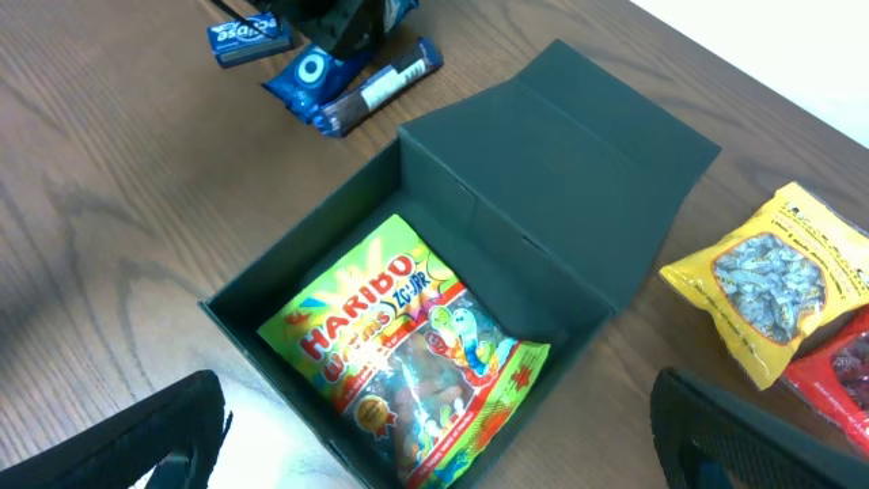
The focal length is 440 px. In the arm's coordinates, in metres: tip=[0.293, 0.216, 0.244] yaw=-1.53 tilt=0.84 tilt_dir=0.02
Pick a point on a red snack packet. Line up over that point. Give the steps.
Red snack packet: pixel (828, 375)
Spot straight below the gripper: (424, 425)
Gap right in the picture ≈ 0.300 m
Gap up in the picture ≈ 0.035 m
Picture right, in the arm's axes = (cos(yaw), sin(yaw)) = (cos(-1.53), sin(-1.53)) = (0.041, -0.999)
Picture up, in the arm's axes = (-sin(yaw), cos(yaw)) = (0.999, 0.041)
Move = gap right × picture right + gap up × picture up = 0.300 × (0.041, -0.999) + 0.035 × (0.999, 0.041) = (0.047, -0.298) m
Goal = tip + move = (0.293, 0.216) + (0.047, -0.298) = (0.340, -0.082) m
Length of the move = √(0.047² + (-0.298)²) = 0.302 m
Lined up to begin with (within 0.02 m)? 0.302 ≥ 0.02, so no
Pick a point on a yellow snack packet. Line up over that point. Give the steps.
Yellow snack packet: pixel (777, 279)
Spot straight below the gripper: (424, 425)
Gap right in the picture ≈ 0.279 m
Gap up in the picture ≈ 0.108 m
Picture right, in the arm's axes = (cos(yaw), sin(yaw)) = (cos(-1.53), sin(-1.53)) = (0.041, -0.999)
Picture up, in the arm's axes = (-sin(yaw), cos(yaw)) = (0.999, 0.041)
Move = gap right × picture right + gap up × picture up = 0.279 × (0.041, -0.999) + 0.108 × (0.999, 0.041) = (0.119, -0.274) m
Goal = tip + move = (0.293, 0.216) + (0.119, -0.274) = (0.412, -0.058) m
Length of the move = √(0.119² + (-0.274)²) = 0.299 m
Lined up to begin with (within 0.02 m)? 0.299 ≥ 0.02, so no
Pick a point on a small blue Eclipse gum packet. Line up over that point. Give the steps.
Small blue Eclipse gum packet: pixel (242, 45)
Spot straight below the gripper: (424, 425)
Gap right in the picture ≈ -0.181 m
Gap up in the picture ≈ 0.342 m
Picture right, in the arm's axes = (cos(yaw), sin(yaw)) = (cos(-1.53), sin(-1.53)) = (0.041, -0.999)
Picture up, in the arm's axes = (-sin(yaw), cos(yaw)) = (0.999, 0.041)
Move = gap right × picture right + gap up × picture up = -0.181 × (0.041, -0.999) + 0.342 × (0.999, 0.041) = (0.334, 0.195) m
Goal = tip + move = (0.293, 0.216) + (0.334, 0.195) = (0.627, 0.411) m
Length of the move = √(0.334² + 0.195²) = 0.387 m
Lined up to begin with (within 0.02 m)? 0.387 ≥ 0.02, so no
